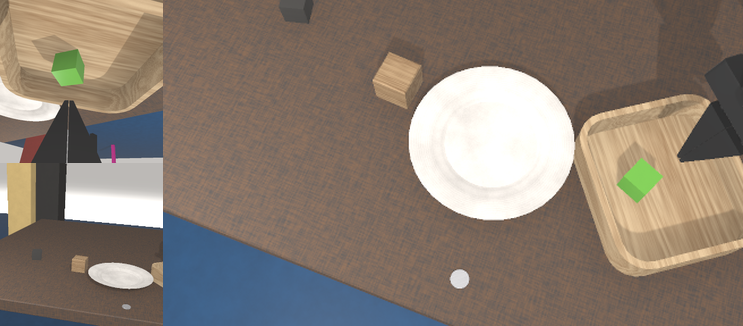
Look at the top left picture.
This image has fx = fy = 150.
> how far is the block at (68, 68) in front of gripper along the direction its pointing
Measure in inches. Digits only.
1.7
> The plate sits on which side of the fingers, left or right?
left
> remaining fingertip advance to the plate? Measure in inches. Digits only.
4.8
